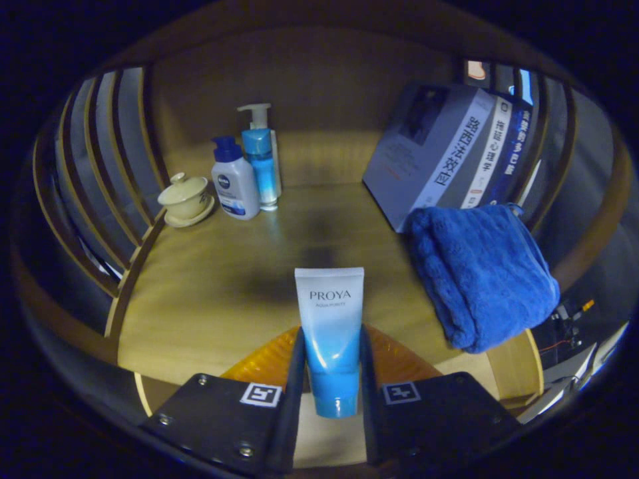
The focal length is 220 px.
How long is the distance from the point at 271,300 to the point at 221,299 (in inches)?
2.23

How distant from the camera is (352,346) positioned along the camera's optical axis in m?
0.114

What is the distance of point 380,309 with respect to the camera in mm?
198

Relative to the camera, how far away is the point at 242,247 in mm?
266

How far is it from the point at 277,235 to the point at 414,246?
0.171m

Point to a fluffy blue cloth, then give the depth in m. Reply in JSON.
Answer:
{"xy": [482, 273], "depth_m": 0.150}

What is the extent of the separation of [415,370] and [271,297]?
165 mm

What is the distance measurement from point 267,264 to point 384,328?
15.0 cm

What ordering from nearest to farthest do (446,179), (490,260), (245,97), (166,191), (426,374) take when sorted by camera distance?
(426,374) < (490,260) < (446,179) < (245,97) < (166,191)

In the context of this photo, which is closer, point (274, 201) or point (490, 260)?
point (490, 260)

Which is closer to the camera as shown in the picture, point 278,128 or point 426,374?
point 426,374

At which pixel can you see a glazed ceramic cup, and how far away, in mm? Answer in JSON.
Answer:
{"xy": [184, 196], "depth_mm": 260}

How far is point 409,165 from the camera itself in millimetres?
252

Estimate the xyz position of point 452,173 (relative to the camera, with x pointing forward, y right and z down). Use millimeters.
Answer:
(209, 153, -90)

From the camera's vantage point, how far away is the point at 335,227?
0.294 metres

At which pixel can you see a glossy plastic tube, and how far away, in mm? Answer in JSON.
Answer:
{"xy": [329, 332], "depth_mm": 117}

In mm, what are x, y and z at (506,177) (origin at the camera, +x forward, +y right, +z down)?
(195, 243, -98)

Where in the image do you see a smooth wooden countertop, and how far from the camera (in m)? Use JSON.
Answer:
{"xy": [215, 280], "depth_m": 0.226}

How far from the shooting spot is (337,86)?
249 millimetres

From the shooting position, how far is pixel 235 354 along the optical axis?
16.1 cm

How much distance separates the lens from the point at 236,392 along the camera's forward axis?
0.057 metres
